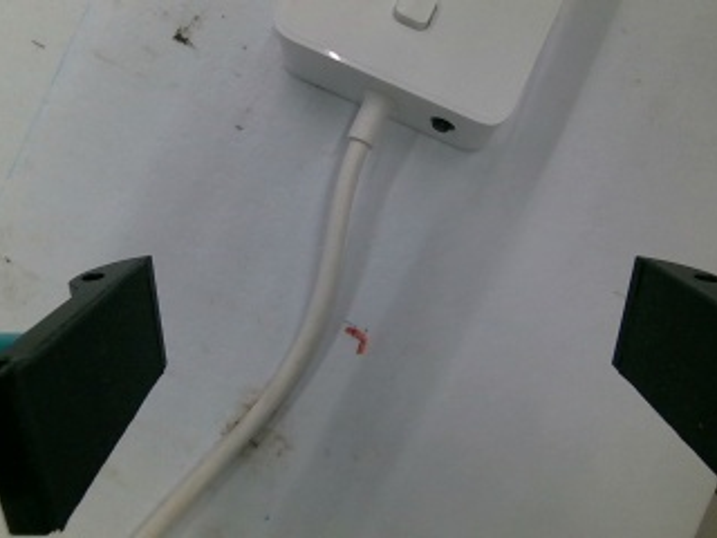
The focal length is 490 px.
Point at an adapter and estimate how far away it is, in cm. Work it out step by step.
Pixel: (438, 52)
Endpoints: (294, 75), (527, 75)
Apparent size = 527 - 294 = 233 px
True size: about 8.3 cm
Distance from the camera = focal length * true size / apparent size = 490 * 8.3 / 233 = 17.5 cm
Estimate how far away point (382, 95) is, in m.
0.169
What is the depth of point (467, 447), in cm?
18.3
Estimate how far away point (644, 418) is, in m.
0.182
